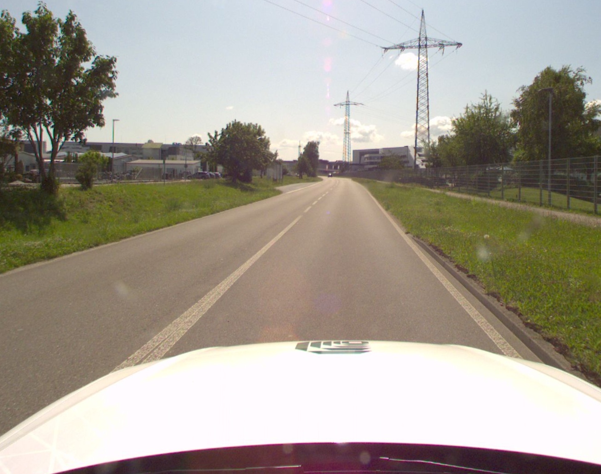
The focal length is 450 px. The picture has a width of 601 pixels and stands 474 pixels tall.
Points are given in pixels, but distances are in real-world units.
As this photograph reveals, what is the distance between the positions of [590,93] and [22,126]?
3199cm

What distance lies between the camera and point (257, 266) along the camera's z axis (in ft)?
25.0

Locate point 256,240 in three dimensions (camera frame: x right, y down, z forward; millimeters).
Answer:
(-1001, 42, 10768)

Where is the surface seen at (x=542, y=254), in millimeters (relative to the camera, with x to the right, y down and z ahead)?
(4094, 283, 7446)

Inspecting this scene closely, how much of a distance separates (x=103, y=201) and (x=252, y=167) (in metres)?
30.5

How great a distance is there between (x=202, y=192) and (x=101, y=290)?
73.2 ft

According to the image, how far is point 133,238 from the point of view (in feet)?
37.4

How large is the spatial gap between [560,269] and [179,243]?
7.73 m

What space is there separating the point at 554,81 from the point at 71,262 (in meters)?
30.7

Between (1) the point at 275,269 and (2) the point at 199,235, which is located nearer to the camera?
(1) the point at 275,269

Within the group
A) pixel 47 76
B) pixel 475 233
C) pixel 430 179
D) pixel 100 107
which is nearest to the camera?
pixel 475 233

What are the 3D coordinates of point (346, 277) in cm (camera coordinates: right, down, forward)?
(70, 57, 675)

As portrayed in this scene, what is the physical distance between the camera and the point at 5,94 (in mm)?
14576

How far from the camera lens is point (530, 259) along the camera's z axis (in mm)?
6698

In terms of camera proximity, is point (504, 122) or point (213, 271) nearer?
point (213, 271)

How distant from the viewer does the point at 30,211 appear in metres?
13.6

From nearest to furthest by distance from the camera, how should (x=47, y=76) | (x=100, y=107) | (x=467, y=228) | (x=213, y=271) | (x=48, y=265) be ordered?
(x=213, y=271) < (x=48, y=265) < (x=467, y=228) < (x=47, y=76) < (x=100, y=107)

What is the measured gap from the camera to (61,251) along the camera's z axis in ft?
30.2

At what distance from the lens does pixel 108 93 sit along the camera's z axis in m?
16.6

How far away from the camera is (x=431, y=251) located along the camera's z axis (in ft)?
27.5

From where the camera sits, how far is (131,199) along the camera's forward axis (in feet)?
64.9

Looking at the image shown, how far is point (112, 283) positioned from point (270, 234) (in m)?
5.34

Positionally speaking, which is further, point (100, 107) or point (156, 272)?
point (100, 107)
